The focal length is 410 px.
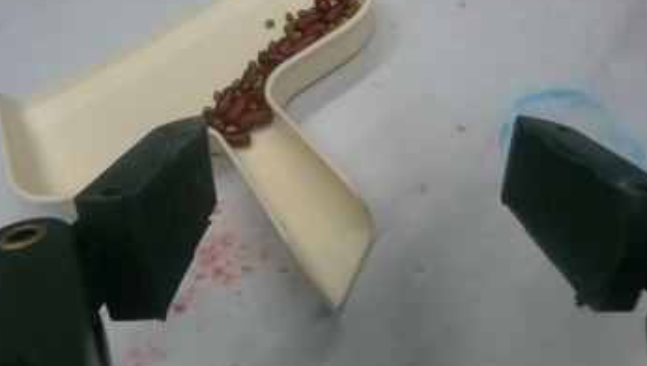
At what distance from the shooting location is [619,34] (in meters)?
0.156

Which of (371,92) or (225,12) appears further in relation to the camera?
(225,12)

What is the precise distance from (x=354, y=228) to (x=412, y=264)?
23mm

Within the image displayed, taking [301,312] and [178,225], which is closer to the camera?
[178,225]

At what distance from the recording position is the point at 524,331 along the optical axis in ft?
0.374

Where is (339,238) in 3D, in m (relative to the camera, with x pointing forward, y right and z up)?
(0.140, 0.006, -0.019)

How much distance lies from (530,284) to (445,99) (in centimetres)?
7.6

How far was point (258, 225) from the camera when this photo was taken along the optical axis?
0.493 ft

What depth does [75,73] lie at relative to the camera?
0.717ft

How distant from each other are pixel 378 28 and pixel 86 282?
0.536ft

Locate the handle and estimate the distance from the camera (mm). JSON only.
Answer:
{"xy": [305, 215], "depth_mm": 148}

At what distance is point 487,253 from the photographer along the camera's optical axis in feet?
0.416

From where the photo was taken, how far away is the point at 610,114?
0.460 ft

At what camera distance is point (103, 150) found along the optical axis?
7.36 inches

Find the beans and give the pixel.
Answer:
(273, 60)

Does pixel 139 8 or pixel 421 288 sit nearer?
pixel 421 288

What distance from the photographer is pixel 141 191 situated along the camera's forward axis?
2.89 inches

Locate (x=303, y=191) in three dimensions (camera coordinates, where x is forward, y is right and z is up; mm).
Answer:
(153, -7, -3)
